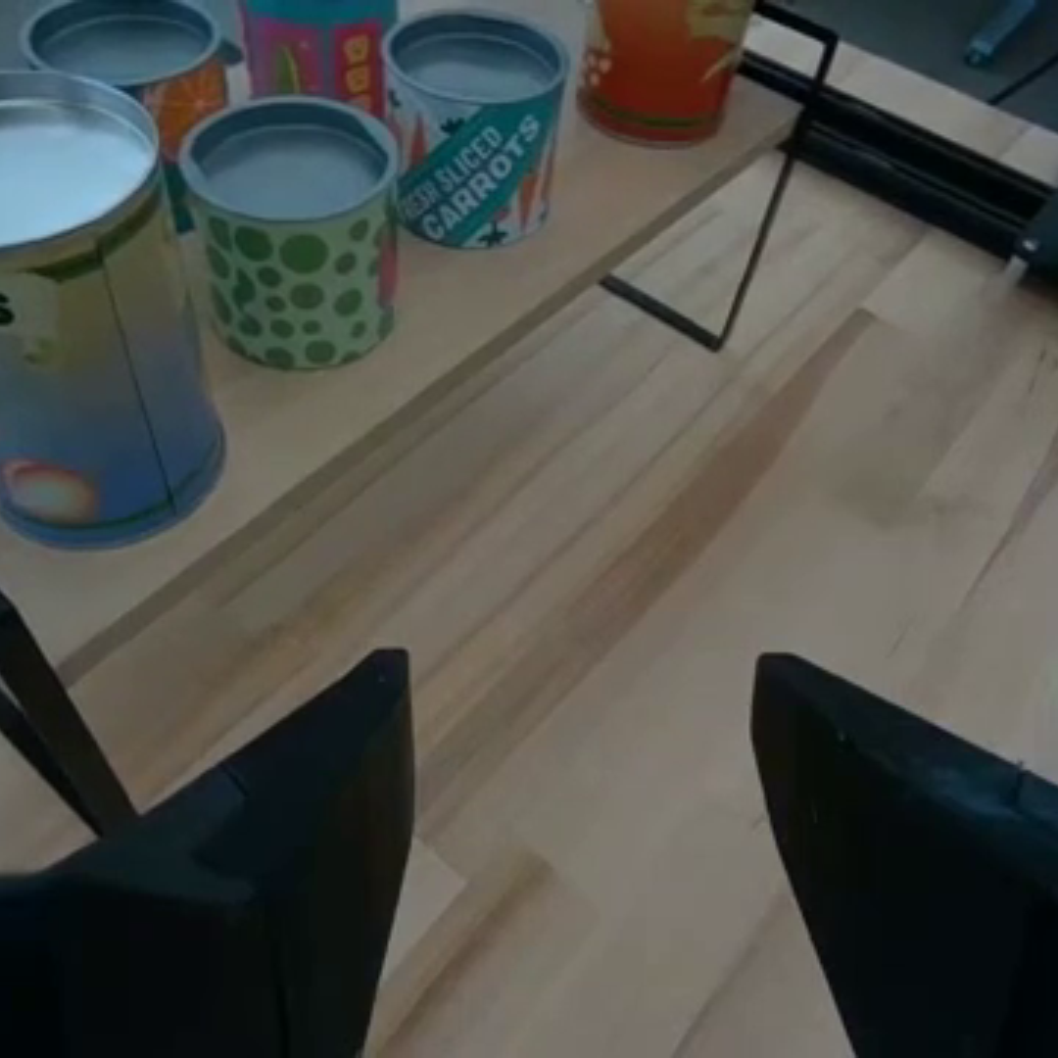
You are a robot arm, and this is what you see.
Question: How wide is the green-dotted can @ x=292, y=160 where the fingers would close on it? Report lengths in cm. No need to be exact. Say it as you would aloud.
Answer: five centimetres

Question: Roughly how long would you say the green-dotted can @ x=292, y=160 is? Report lengths in cm. No need to be exact. Say it as you would aloud.
Answer: eight centimetres

